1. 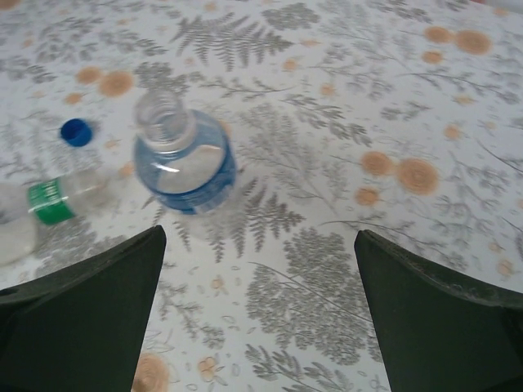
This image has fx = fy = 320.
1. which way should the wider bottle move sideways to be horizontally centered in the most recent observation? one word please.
Right.
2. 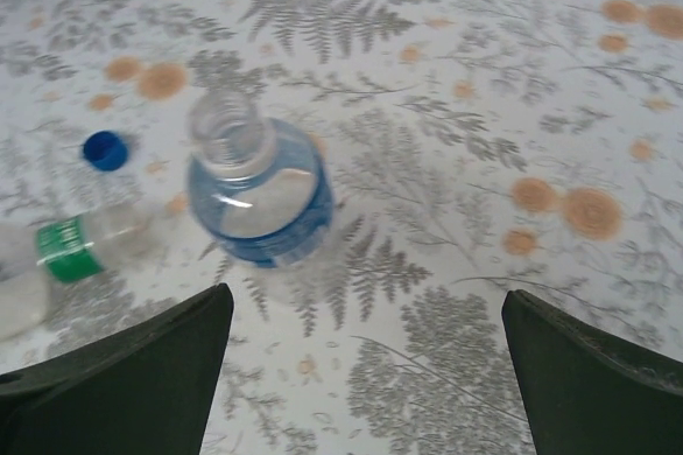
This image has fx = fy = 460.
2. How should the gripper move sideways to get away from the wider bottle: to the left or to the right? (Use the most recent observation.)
Right.
